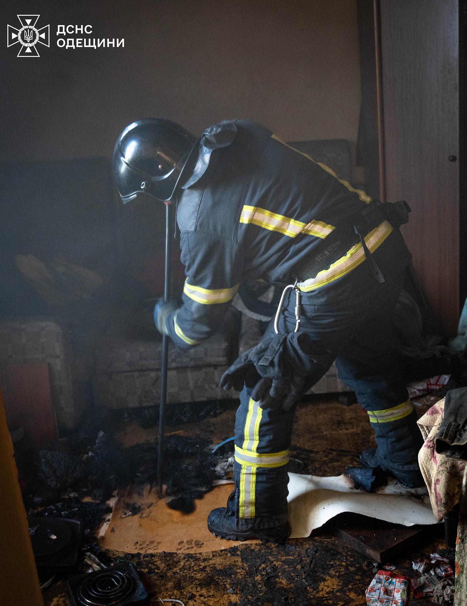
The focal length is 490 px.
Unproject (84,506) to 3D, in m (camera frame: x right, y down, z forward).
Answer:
(-0.72, 0.98, 2.39)

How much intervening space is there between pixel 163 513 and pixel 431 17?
11.3 feet

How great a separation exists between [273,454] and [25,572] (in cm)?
113

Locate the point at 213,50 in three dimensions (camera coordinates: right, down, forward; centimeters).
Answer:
(-17, -217, 427)

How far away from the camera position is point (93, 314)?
355 cm

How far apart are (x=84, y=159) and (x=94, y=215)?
0.49 m

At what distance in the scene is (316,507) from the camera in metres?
2.11

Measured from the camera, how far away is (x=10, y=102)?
4.19 m

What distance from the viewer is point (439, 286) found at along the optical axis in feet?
11.8

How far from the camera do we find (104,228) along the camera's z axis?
4289 mm

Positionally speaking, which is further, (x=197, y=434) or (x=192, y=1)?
(x=192, y=1)

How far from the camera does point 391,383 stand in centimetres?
217

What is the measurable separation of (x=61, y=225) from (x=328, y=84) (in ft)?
8.60

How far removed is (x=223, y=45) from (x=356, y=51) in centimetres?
116

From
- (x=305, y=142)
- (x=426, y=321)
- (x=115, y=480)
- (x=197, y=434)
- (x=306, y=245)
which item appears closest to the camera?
(x=306, y=245)

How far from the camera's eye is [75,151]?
429 cm

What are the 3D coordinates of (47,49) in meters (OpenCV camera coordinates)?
(-1.56, -2.13, 4.16)

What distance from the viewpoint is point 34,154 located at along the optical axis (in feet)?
14.0

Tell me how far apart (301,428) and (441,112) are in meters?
2.29

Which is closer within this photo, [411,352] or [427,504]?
[427,504]

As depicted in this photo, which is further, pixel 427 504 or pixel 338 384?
pixel 338 384

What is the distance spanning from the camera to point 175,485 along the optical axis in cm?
251

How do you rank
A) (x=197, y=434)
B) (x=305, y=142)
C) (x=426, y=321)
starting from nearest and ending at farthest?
1. (x=197, y=434)
2. (x=426, y=321)
3. (x=305, y=142)
